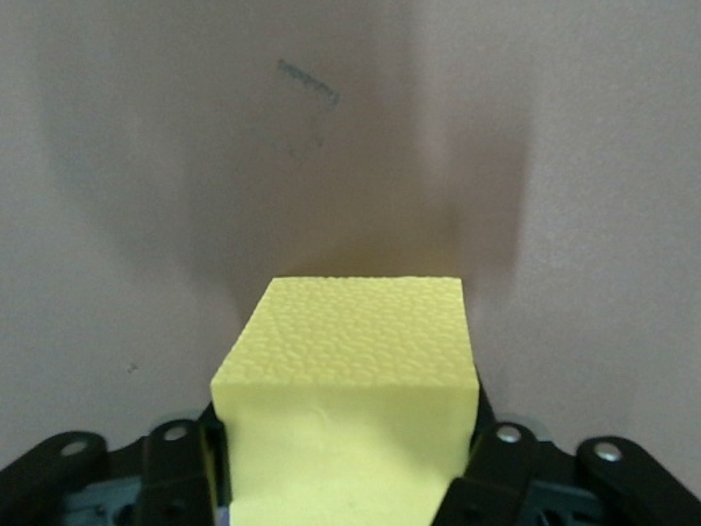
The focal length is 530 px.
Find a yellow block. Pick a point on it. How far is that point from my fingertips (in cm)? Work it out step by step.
Where the fingertips would meet: pixel (357, 404), depth ≈ 16.4 cm
Yellow block: pixel (346, 386), depth ≈ 11.8 cm
Ahead = object depth - fingertip depth = 11.8 - 16.4 = -4.6 cm
Right of the fingertips ≈ 0.0 cm
Down from the fingertips ≈ -2.2 cm
Straight-line distance = √(ahead² + right² + down²) = √((-4.6)² + 0.0² + (-2.2)²) = 5.1 cm
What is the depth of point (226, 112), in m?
0.155
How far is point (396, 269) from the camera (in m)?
0.167
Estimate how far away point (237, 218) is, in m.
0.165
